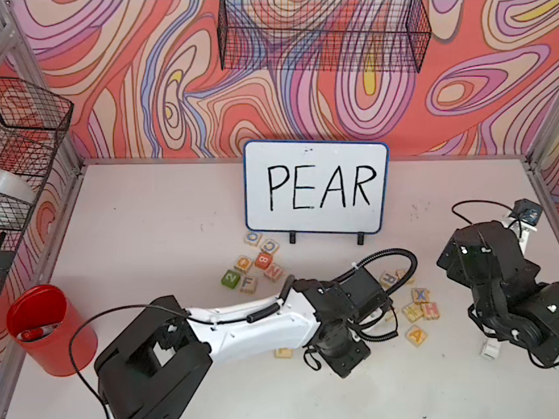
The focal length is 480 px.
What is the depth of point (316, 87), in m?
1.113
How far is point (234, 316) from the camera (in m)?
0.535
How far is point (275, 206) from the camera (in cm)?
104.6
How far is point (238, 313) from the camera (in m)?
0.544
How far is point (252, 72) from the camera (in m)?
1.087
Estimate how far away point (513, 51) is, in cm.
104.6
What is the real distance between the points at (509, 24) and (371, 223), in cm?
50.0
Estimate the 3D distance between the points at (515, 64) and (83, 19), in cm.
92.5
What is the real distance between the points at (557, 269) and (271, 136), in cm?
71.7
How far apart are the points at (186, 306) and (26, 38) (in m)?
0.781
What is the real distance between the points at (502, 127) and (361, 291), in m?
0.740
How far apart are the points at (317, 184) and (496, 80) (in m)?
0.490
